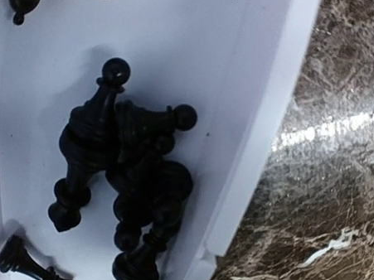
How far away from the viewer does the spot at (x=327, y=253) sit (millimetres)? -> About 119 millimetres.
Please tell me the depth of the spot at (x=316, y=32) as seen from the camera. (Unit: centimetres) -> Its depth is about 8.5 centimetres.
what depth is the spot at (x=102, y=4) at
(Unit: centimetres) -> That's 7.8 centimetres.
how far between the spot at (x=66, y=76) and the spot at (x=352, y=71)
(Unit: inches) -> The distance is about 3.9 inches.
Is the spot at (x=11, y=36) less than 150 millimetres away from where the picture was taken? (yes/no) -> yes
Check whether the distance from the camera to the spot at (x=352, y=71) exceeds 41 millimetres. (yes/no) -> yes
